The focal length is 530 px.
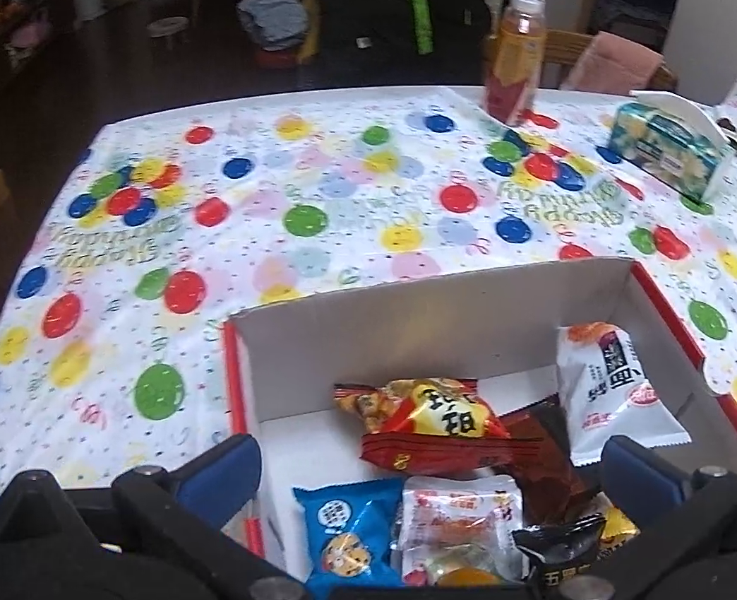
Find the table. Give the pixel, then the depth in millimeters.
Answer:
(303, 231), 516 millimeters

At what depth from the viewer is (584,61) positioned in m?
1.004

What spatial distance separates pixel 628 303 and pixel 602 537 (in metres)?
0.174

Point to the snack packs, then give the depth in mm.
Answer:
(438,422), 292 mm

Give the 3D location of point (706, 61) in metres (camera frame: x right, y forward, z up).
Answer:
(0.855, 1.060, 0.638)

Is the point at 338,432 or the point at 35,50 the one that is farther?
the point at 35,50

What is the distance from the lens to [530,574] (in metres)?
0.243

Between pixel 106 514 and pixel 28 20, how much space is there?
4.137 metres

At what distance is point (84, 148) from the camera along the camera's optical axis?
2060 mm

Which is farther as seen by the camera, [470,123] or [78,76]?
[78,76]

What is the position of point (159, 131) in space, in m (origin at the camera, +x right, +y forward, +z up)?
(-0.298, 0.671, 0.234)

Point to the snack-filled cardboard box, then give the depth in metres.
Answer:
(438, 323), 0.337 metres

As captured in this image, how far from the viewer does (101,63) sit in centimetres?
283.1

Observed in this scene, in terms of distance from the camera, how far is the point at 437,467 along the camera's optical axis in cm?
29.4

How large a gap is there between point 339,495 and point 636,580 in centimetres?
25.9

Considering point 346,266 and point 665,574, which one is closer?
point 665,574

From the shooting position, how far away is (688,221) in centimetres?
55.1

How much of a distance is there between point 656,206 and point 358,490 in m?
0.504

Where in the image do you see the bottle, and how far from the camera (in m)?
(515, 58), 0.620 m

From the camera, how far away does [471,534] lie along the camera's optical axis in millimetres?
266

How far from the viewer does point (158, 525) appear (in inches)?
2.94
